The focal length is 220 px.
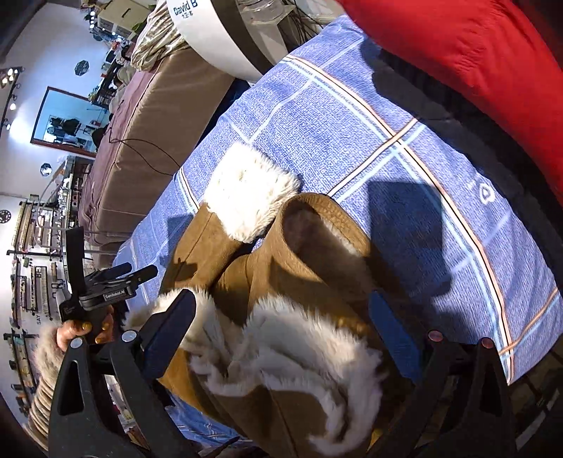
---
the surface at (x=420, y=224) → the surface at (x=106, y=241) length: 156 centimeters
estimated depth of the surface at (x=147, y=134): 87 centimeters
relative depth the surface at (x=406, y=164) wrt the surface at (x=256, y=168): -7 centimeters
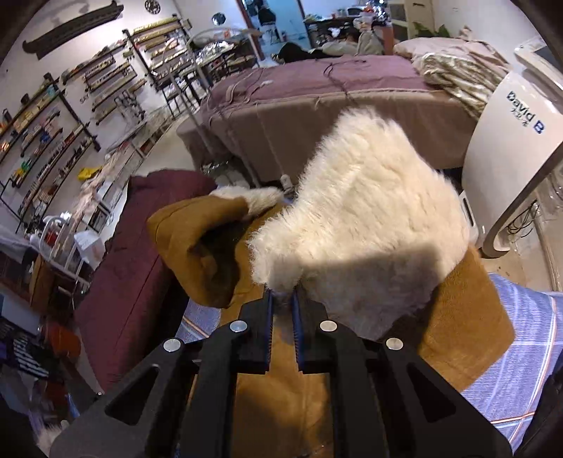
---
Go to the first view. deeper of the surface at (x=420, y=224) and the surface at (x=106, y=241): The surface at (x=106, y=241)
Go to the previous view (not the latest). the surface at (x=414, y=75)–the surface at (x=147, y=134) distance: 114 centimeters
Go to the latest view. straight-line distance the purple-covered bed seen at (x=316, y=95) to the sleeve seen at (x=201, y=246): 81 centimeters
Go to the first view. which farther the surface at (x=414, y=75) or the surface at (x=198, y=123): The surface at (x=198, y=123)
